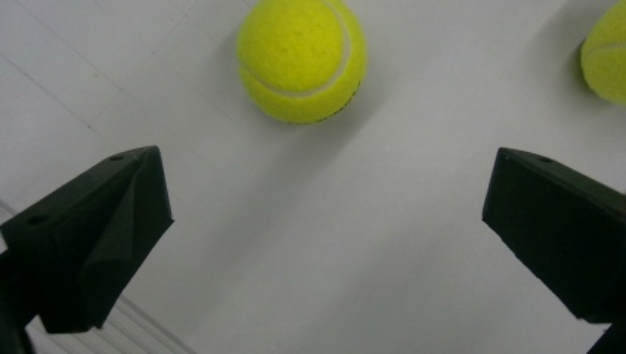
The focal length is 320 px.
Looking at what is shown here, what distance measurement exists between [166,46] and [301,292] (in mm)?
176

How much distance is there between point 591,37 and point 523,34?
0.113ft

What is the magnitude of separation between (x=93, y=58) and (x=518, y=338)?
0.328 m

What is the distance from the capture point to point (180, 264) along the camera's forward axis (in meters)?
0.201

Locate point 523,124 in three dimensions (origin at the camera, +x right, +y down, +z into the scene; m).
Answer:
(0.139, -0.034, 0.207)

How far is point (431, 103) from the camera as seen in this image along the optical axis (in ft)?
0.669

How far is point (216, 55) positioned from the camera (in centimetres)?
19.6

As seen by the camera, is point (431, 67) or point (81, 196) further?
point (431, 67)

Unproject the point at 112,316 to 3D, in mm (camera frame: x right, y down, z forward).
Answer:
(-125, 88, 199)

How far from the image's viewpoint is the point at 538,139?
0.208 m

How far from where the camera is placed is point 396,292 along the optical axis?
0.209 m

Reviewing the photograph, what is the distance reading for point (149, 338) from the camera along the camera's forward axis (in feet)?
0.659

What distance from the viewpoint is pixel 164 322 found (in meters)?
0.202

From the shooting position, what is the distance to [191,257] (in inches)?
7.93

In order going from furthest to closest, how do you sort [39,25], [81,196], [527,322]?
[527,322] > [39,25] > [81,196]

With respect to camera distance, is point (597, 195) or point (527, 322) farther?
point (527, 322)

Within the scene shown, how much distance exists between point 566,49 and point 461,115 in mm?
82

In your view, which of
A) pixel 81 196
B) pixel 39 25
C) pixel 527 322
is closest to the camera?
pixel 81 196

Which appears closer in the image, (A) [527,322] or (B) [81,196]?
(B) [81,196]

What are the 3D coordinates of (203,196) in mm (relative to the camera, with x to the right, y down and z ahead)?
(-68, 13, 200)

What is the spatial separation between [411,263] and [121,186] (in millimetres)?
184

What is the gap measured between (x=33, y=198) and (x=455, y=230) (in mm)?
267

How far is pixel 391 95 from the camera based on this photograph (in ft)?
0.664
